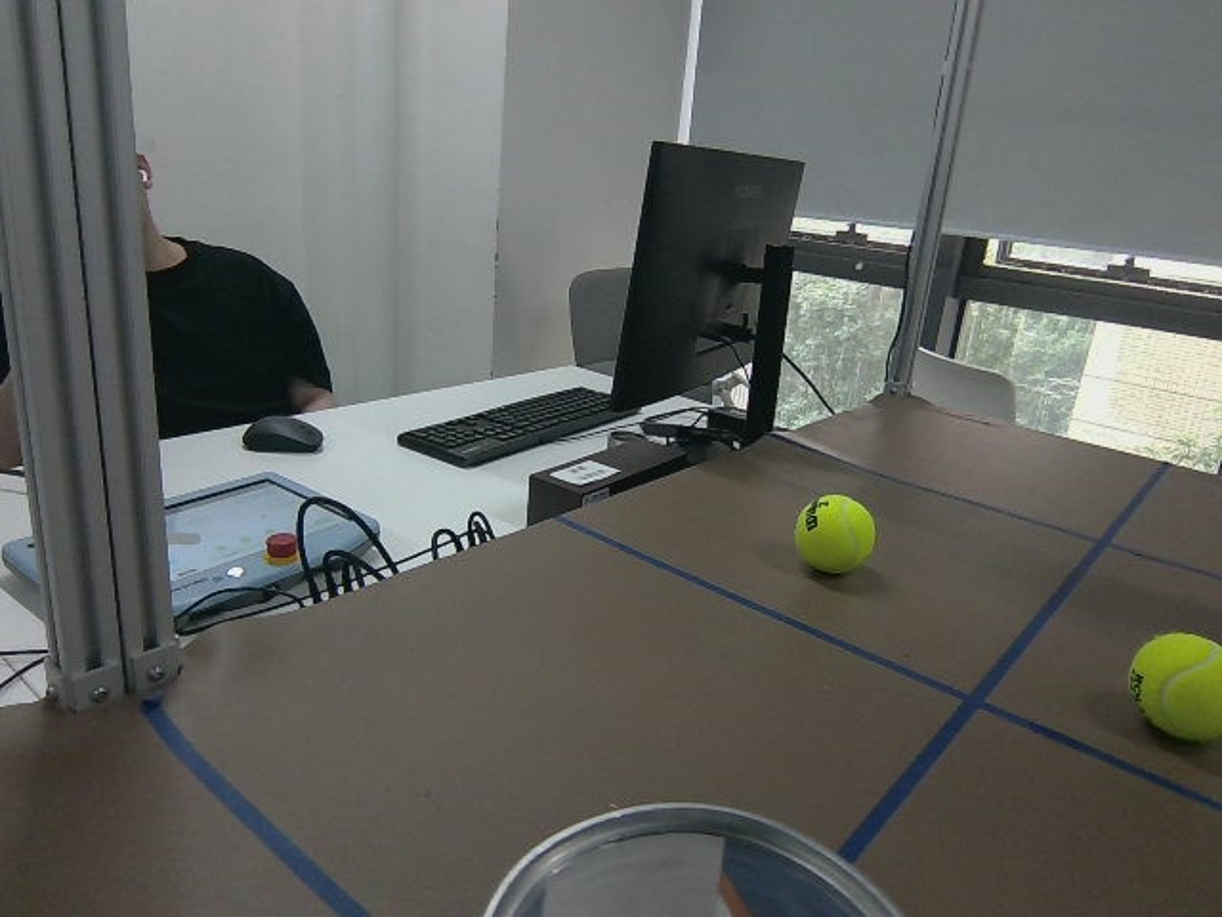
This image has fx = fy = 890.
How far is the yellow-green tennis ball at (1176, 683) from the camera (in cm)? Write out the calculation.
True size ~ 6.7 cm
Opposite edges: (1176, 633), (1176, 736)
Apparent size = 736 - 633 = 103 px
Depth = focal length * true size / apparent size = 890 * 6.7 / 103 = 57.9 cm
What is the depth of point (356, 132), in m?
2.63
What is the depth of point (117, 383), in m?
0.48
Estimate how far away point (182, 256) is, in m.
1.49
